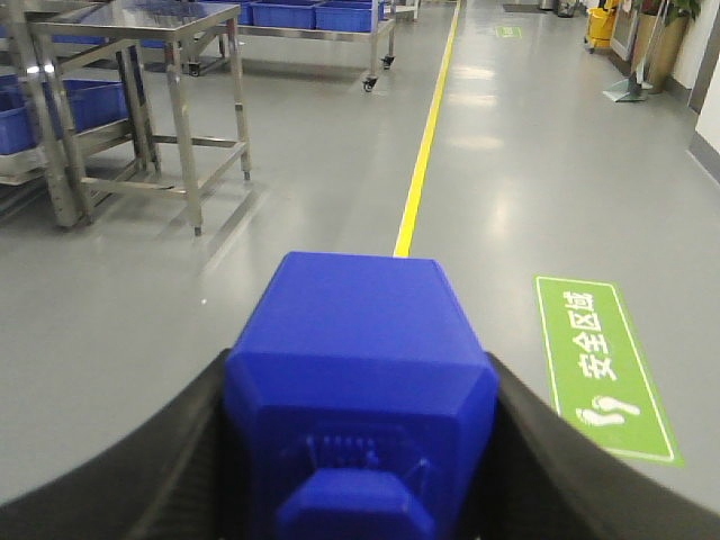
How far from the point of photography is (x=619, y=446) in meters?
1.36

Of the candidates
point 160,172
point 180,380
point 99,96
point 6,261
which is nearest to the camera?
point 180,380

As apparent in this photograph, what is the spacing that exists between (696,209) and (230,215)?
202.9 centimetres

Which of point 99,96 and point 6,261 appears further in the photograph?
point 99,96

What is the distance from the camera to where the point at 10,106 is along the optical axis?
2.09m

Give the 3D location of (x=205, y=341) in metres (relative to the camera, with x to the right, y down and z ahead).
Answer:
(-0.462, 0.266, 1.657)

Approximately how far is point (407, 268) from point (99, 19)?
217.0 cm

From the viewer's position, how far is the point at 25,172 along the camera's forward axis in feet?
6.61

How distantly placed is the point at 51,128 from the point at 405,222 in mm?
1375

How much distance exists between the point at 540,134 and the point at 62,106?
2.49 metres

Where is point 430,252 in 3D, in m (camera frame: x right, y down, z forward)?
(0.265, 0.003, 2.126)

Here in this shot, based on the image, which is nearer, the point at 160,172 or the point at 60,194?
the point at 60,194

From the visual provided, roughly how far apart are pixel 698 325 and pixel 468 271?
72.9 cm

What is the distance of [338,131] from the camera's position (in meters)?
3.29

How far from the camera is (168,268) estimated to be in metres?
2.00

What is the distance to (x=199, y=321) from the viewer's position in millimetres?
1739

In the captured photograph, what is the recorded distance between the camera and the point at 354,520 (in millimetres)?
74

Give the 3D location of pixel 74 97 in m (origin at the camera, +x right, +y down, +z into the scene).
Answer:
(-1.217, -0.659, 2.390)

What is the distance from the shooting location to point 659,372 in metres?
1.58

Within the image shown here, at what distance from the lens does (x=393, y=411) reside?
0.277ft

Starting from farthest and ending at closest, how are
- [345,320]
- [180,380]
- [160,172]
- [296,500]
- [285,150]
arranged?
[285,150], [160,172], [180,380], [345,320], [296,500]

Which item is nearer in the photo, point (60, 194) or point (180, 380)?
point (180, 380)

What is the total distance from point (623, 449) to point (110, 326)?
1460 millimetres
